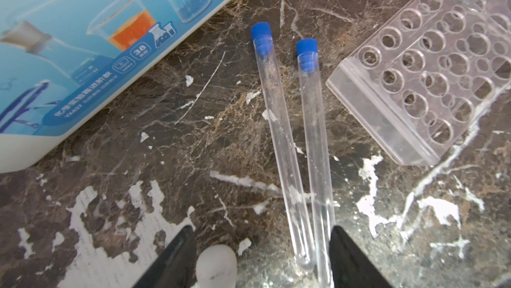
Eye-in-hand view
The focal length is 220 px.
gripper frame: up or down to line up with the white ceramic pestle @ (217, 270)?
down
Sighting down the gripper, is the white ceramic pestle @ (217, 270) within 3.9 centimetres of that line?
no
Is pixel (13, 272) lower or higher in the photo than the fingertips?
lower
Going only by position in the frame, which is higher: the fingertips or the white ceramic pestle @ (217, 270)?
the fingertips
